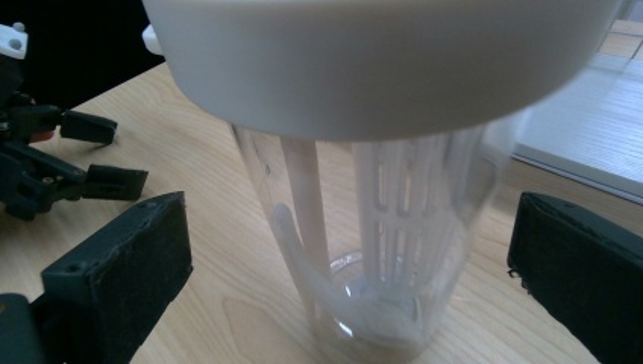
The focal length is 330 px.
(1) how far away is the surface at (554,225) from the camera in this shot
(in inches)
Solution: 2.8 inches
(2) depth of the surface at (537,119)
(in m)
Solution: 0.247 metres
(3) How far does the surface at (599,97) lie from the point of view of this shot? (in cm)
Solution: 25.5 centimetres
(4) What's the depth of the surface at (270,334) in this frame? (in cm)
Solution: 17.2 centimetres
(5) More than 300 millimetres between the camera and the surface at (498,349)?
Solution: nope
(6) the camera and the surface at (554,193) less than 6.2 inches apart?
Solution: nope
